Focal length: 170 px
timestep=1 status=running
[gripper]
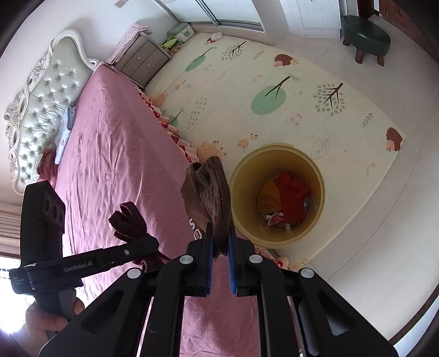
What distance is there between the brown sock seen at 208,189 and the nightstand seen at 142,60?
around 66.5 inches

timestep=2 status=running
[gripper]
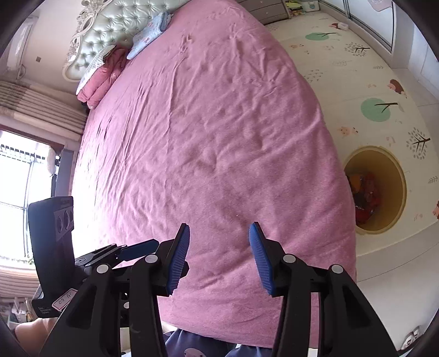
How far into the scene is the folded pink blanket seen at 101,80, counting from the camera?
around 42.4 inches

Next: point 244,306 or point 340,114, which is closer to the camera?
point 244,306

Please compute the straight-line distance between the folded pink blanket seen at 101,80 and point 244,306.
around 73.7 inches

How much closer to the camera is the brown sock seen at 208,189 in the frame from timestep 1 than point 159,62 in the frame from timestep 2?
21.0 inches

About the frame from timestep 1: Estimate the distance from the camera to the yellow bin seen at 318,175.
around 15.4 inches

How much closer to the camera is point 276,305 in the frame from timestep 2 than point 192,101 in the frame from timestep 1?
31.2 inches

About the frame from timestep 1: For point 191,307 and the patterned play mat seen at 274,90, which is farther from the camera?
the patterned play mat seen at 274,90

